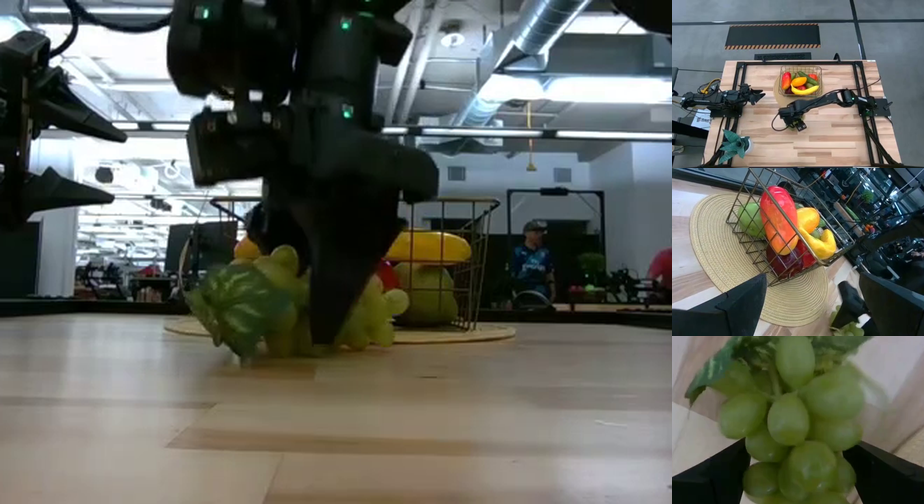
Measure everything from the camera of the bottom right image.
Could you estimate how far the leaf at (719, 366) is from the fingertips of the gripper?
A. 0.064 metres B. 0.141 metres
A
